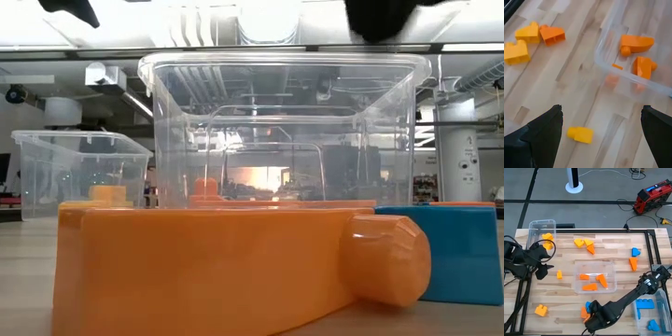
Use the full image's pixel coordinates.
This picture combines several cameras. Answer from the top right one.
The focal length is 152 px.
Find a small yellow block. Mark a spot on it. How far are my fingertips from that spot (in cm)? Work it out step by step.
Where the fingertips would meet: pixel (602, 111), depth ≈ 11.0 cm
Small yellow block: pixel (579, 134), depth ≈ 33.9 cm
Ahead = object depth − fingertip depth = 33.9 − 11.0 = 22.9 cm
Right of the fingertips ≈ -3.0 cm
Down from the fingertips ≈ 9.1 cm
Distance = √(ahead² + right² + down²) = √(22.9² + (-3.0)² + 9.1²) = 24.8 cm
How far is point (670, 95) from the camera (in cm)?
26.4
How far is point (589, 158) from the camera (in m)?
0.349
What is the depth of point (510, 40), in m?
0.446
